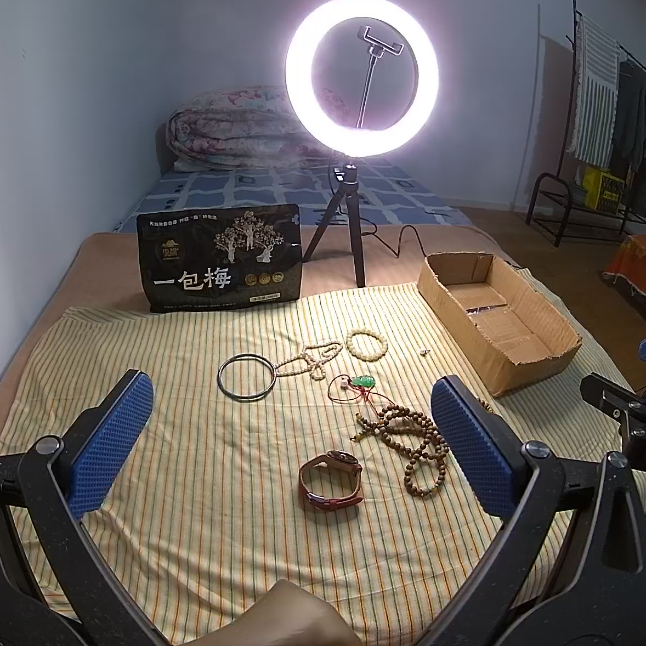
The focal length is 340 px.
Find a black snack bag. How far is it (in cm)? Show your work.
Location: (221, 256)
Endpoints: (139, 263), (301, 254)
Apparent size = sqrt((301 - 139)**2 + (263 - 254)**2) = 162 px
True size ~ 23.7 cm
Depth = focal length * true size / apparent size = 340 * 23.7 / 162 = 49.7 cm
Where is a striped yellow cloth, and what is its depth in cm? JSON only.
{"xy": [188, 481], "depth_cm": 27.3}
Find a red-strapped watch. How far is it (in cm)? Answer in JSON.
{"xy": [331, 481], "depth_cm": 28.0}
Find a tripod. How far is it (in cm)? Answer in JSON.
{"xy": [354, 224], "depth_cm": 55.4}
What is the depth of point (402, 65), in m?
1.484
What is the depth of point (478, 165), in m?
1.826
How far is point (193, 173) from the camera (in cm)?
122.1
